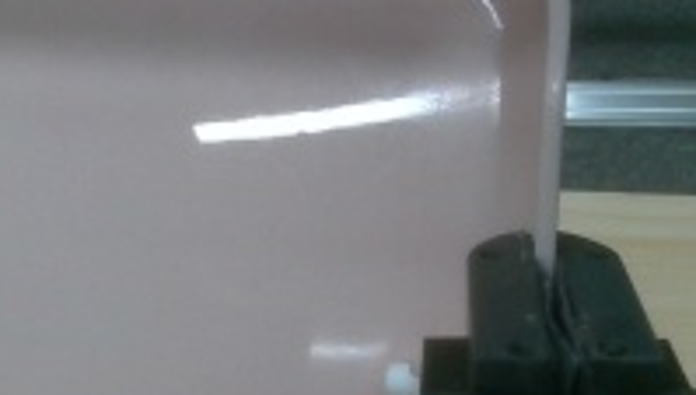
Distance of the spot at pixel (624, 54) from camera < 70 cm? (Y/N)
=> N
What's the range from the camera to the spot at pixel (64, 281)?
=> around 19.5 cm
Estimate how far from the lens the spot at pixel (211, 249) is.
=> around 18.2 cm
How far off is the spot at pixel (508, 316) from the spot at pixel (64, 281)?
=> around 14.1 cm
